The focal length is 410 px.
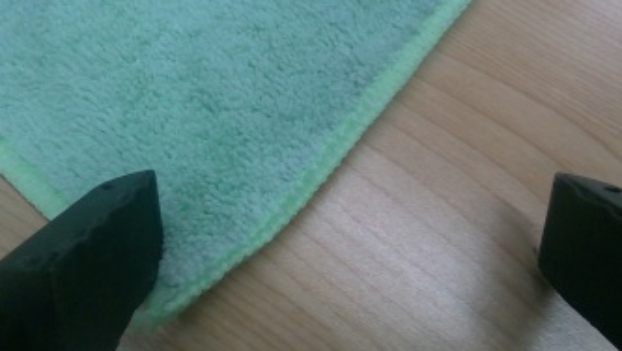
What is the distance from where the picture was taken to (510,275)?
98 millimetres

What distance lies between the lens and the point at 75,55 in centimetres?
11.9

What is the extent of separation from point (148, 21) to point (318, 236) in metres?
0.08

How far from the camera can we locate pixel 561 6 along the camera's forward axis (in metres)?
0.13

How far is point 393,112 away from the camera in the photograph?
11.3 cm

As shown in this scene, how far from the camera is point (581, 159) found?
108 millimetres

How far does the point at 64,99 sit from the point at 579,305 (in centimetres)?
13.4

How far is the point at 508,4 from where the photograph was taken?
12.8 cm

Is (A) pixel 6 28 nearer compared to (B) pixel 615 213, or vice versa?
(B) pixel 615 213

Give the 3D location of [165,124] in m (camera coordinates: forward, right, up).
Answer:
(0.097, -0.035, 0.012)

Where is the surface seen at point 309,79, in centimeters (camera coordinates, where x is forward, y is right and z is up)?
(11.5, -0.1, 2.8)

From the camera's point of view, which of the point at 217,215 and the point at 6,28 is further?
the point at 6,28

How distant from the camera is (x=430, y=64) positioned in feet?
0.39

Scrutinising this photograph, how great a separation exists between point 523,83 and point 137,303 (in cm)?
11.5

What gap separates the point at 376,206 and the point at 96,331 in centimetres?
6.6

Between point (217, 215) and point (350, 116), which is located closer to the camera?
point (217, 215)

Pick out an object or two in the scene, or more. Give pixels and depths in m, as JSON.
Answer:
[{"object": "cloth", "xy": [200, 81], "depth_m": 0.101}]

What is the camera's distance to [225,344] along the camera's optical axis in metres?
0.09
